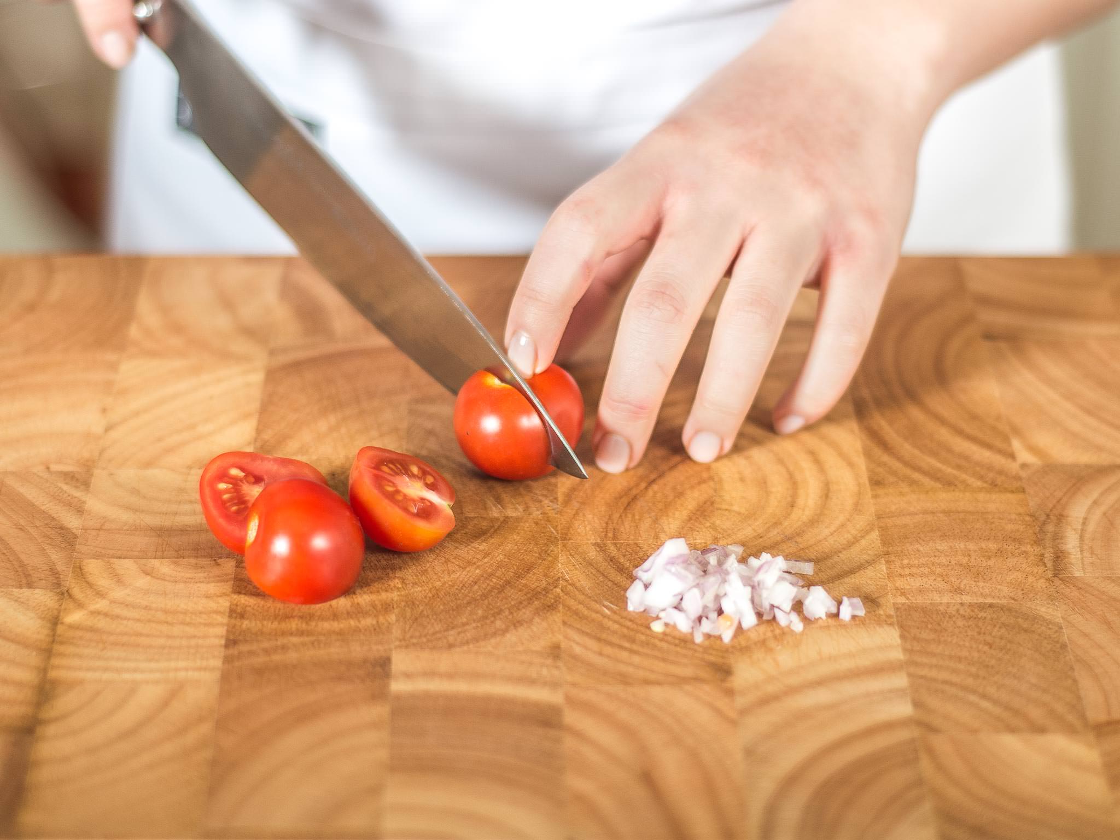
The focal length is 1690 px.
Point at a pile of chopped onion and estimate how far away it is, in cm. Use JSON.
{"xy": [727, 591], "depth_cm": 40.8}
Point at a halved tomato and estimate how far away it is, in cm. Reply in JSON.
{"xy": [243, 490], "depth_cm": 41.8}
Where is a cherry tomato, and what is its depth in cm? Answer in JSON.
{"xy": [515, 423], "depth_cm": 42.1}
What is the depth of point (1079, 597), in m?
0.418
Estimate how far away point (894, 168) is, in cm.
45.9
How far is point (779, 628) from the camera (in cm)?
40.9
